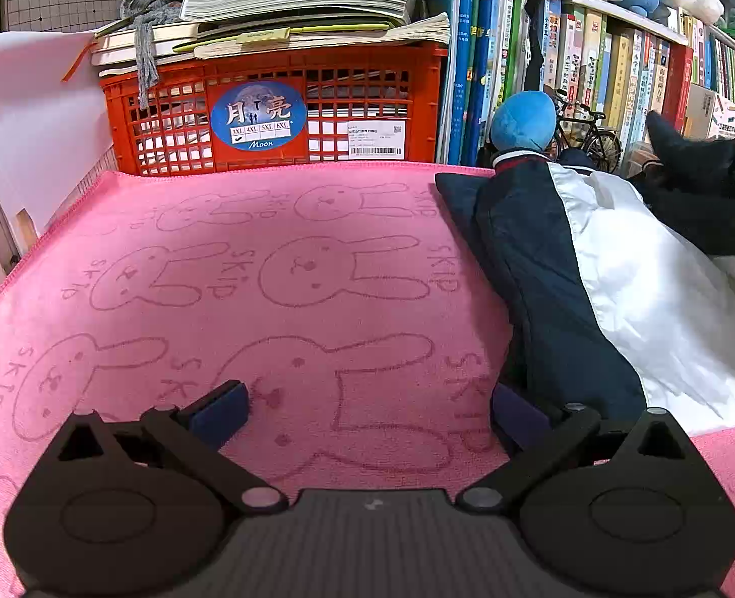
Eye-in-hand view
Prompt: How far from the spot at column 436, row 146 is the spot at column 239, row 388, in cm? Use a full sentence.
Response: The segment joining the spot at column 239, row 388 and the spot at column 436, row 146 has a length of 32.5 cm.

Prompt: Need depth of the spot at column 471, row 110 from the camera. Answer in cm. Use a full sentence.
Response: The camera is separated from the spot at column 471, row 110 by 35.0 cm.

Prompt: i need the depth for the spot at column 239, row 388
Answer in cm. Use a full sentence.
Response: The spot at column 239, row 388 is at a depth of 13.0 cm.

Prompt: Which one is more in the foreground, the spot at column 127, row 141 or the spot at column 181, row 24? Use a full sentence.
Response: From the camera's viewpoint, the closer of the spot at column 127, row 141 and the spot at column 181, row 24 is the spot at column 181, row 24.

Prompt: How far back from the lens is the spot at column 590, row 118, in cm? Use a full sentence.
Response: Looking through the camera, the spot at column 590, row 118 is about 36.7 cm away.

